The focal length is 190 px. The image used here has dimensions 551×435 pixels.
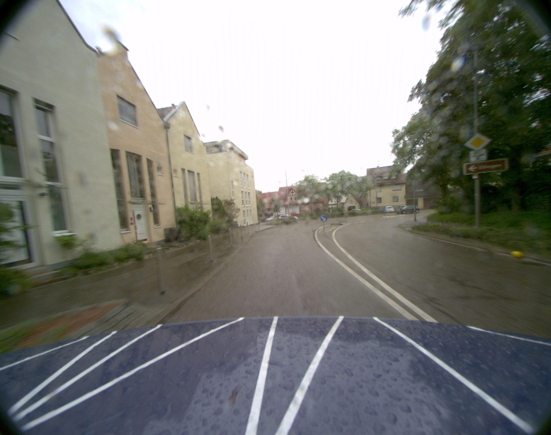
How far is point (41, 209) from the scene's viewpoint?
5.60 m

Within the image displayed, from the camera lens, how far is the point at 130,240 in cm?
967

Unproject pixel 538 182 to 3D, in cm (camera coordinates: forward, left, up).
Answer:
(931, -1259, 176)

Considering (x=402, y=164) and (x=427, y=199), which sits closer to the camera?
(x=402, y=164)

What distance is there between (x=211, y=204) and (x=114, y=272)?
12.1 metres

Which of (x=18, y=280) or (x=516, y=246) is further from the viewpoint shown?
(x=516, y=246)

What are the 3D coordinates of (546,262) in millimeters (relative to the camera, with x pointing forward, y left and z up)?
(5007, -6984, -1117)

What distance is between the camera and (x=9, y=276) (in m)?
4.95

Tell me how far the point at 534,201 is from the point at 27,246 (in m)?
19.5

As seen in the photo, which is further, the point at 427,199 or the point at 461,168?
the point at 427,199

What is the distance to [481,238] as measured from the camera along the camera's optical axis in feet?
24.1

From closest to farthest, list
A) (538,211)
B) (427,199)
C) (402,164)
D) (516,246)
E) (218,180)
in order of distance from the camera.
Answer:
(516,246) → (538,211) → (402,164) → (218,180) → (427,199)

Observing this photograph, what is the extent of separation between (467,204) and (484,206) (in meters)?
0.88

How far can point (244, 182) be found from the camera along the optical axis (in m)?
28.2

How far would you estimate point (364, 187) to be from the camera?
41354 millimetres

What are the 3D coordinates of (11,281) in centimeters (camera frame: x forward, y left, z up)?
(432, 592, -138)

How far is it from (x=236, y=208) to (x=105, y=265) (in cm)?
1832

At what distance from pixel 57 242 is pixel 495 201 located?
20.5 metres

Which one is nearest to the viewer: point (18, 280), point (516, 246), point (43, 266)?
point (18, 280)

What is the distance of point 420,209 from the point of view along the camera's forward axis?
3678cm

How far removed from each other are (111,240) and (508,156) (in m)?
16.8

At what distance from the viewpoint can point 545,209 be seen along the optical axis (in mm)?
8747

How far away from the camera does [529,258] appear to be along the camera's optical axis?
17.9 feet
